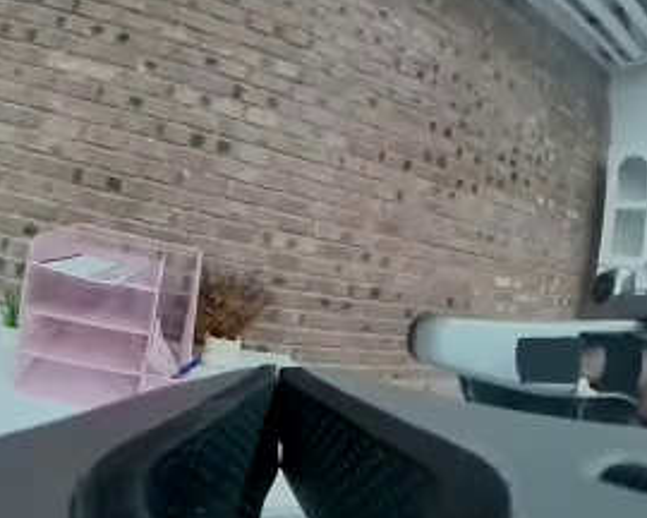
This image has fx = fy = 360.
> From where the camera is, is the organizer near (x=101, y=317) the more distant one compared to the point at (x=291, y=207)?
no
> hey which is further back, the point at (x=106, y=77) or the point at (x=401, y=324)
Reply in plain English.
Seen from the camera, of the point at (x=106, y=77) and the point at (x=401, y=324) the further one is the point at (x=401, y=324).
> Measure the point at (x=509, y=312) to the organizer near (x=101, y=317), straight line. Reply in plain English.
The point at (x=509, y=312) and the organizer near (x=101, y=317) are 163.8 centimetres apart.
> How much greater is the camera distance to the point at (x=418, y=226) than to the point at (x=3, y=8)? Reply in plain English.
Seen from the camera, the point at (x=418, y=226) lies further off than the point at (x=3, y=8) by about 71.0 centimetres.
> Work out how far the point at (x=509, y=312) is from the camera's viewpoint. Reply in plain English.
In this image, the depth of the point at (x=509, y=312) is roughly 162.9 centimetres.
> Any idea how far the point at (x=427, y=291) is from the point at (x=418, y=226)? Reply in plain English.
The point at (x=427, y=291) and the point at (x=418, y=226) are 25.1 centimetres apart.
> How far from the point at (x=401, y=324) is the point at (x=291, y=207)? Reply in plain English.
distance from the point at (x=291, y=207) to the point at (x=401, y=324) is roughly 60.9 centimetres
